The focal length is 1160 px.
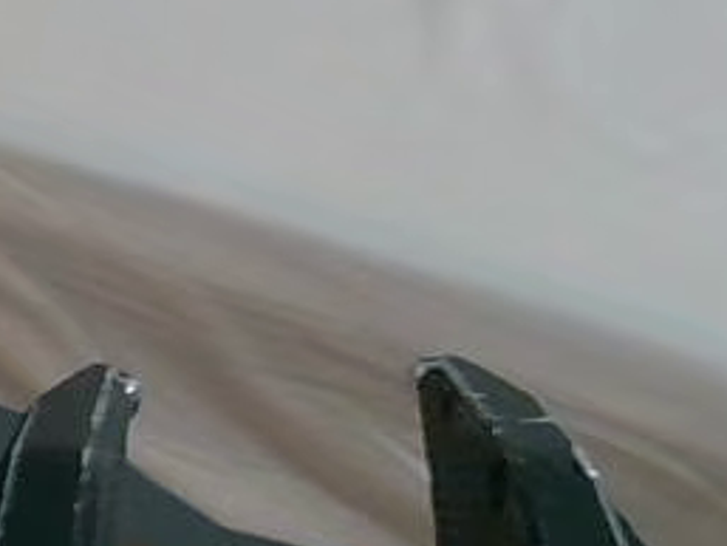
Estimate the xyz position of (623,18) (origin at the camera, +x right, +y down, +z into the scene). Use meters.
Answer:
(0.111, -0.111, 0.517)

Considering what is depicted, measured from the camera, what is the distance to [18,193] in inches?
18.38

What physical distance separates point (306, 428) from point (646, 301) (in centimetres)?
16.1

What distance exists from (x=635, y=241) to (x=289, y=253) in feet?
0.430

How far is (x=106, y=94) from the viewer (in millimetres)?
475

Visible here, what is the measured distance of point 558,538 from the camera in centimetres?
8.5

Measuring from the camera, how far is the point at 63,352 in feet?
1.735

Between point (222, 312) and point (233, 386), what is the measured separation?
0.049 meters

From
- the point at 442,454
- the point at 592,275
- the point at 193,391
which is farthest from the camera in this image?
the point at 193,391

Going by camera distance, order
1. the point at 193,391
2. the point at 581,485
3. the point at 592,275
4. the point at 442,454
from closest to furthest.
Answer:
the point at 581,485, the point at 442,454, the point at 592,275, the point at 193,391

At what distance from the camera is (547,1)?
0.516m

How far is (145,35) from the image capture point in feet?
1.613

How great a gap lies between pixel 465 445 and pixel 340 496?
1.480 ft

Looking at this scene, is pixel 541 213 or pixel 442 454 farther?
pixel 541 213

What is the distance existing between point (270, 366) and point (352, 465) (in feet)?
0.210

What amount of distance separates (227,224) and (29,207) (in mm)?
86

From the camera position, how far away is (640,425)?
45.1cm

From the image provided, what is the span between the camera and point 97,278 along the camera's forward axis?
48.6 centimetres

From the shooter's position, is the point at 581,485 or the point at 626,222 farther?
the point at 626,222

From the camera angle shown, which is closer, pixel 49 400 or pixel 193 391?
pixel 49 400

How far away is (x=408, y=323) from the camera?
0.458 m

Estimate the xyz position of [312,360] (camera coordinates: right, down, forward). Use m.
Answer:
(-0.023, 0.036, 0.487)

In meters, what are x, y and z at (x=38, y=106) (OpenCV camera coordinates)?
(-0.136, -0.070, 0.468)
